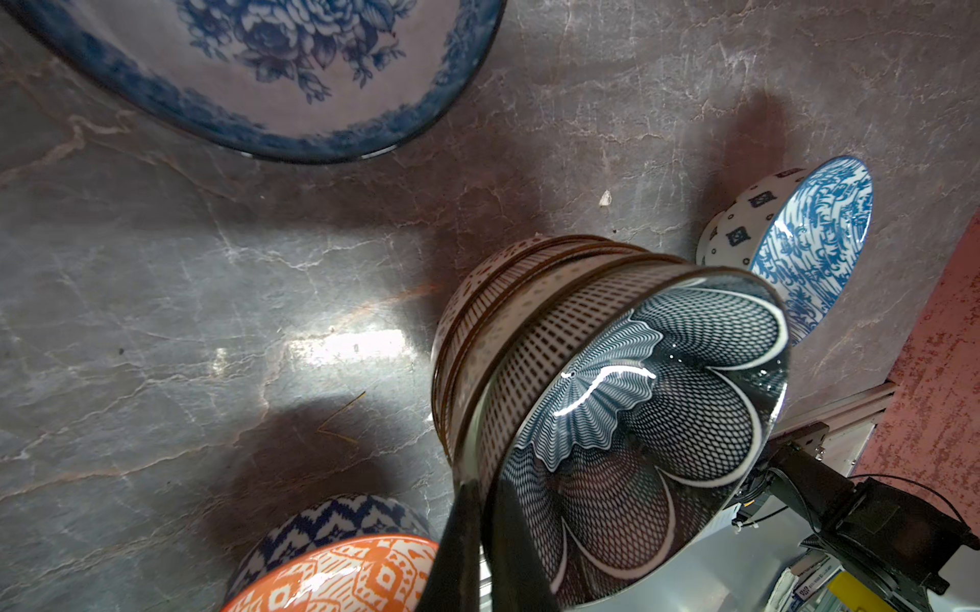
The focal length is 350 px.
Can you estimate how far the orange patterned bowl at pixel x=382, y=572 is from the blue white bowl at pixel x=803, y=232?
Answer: 35.6 cm
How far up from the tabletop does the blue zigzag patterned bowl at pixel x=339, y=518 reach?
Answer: 5.1 cm
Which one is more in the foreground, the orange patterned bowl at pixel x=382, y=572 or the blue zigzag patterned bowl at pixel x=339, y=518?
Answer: The blue zigzag patterned bowl
